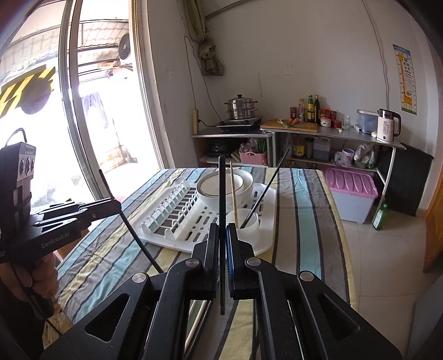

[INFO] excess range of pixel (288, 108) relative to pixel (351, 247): 49 cm
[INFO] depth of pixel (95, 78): 197 cm
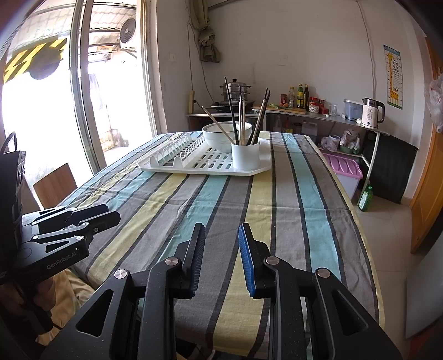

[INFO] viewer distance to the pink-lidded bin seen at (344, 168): 117 cm
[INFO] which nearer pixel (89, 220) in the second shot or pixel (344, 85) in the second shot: pixel (89, 220) in the second shot
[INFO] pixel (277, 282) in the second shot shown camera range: 6 cm
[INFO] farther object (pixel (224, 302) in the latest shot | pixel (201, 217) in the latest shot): pixel (201, 217) in the latest shot
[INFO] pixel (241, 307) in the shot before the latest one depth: 24 cm
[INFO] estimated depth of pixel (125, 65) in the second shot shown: 205 cm
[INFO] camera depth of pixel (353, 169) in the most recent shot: 114 cm
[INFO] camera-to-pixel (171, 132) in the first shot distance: 134 cm
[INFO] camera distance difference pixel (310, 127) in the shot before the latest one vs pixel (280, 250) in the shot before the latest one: 77 cm
